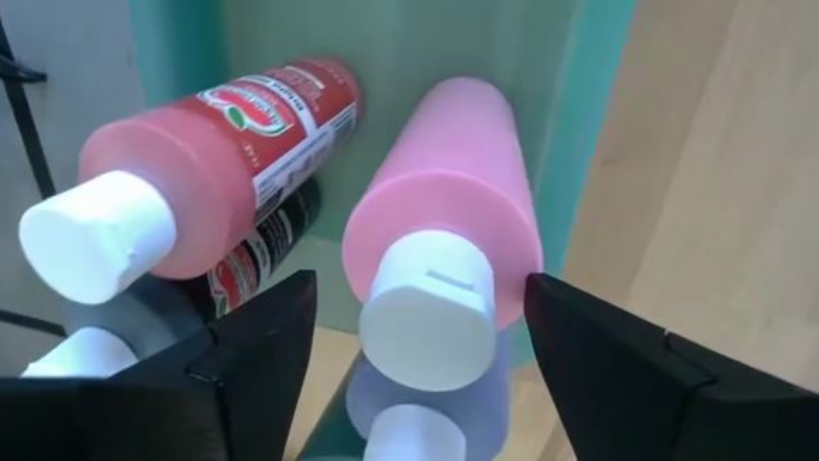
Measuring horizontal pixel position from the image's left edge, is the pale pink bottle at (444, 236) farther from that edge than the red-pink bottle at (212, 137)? yes
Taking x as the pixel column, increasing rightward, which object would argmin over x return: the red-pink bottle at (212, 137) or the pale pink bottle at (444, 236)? the red-pink bottle
